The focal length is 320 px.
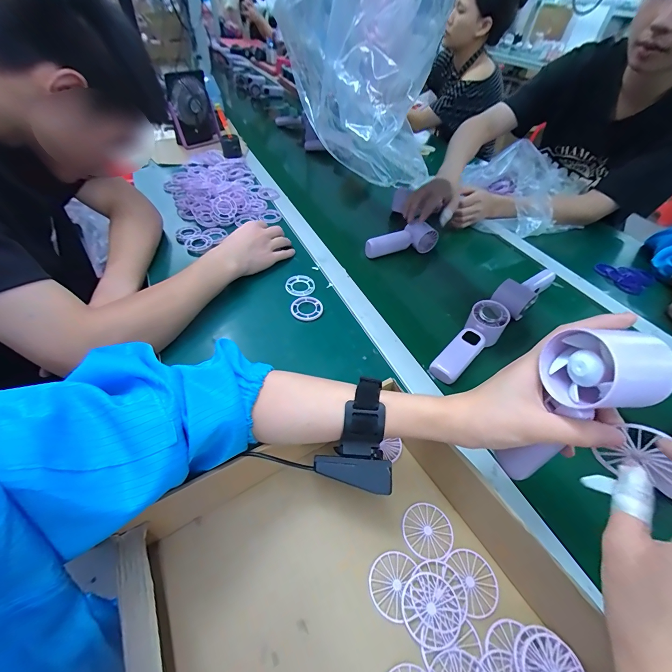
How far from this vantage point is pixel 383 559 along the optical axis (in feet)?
0.998

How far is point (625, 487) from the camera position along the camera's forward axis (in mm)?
208

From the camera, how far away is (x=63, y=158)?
1.807 ft

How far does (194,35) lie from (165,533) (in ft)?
5.023

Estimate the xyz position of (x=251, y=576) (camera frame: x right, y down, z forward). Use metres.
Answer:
(-0.078, 0.223, 0.296)

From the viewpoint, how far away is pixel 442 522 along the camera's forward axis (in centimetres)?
33.0

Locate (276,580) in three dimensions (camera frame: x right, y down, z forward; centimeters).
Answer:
(-5.5, 22.5, 29.4)

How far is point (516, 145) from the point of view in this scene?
835 mm

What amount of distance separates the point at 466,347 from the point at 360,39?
38.6 centimetres

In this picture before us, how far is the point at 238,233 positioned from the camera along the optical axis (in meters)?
0.573

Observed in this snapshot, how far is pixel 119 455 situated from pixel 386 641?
261mm

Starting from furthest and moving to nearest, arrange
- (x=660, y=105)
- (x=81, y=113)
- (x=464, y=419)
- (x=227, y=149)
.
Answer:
(x=227, y=149) → (x=660, y=105) → (x=81, y=113) → (x=464, y=419)

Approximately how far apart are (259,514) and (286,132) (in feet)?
4.505

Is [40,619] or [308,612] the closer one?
[40,619]

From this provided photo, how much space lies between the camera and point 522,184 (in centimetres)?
69.8

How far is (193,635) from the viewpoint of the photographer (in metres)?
0.264

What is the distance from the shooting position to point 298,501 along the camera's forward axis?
340mm

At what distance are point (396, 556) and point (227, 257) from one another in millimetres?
470

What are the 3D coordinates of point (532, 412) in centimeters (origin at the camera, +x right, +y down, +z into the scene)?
(14.6, 5.7, 23.7)

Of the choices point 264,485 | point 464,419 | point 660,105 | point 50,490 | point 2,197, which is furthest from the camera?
point 660,105

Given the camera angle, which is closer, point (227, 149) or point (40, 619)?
point (40, 619)

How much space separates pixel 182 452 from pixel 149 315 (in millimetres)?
265

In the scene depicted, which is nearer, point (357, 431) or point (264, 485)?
point (357, 431)
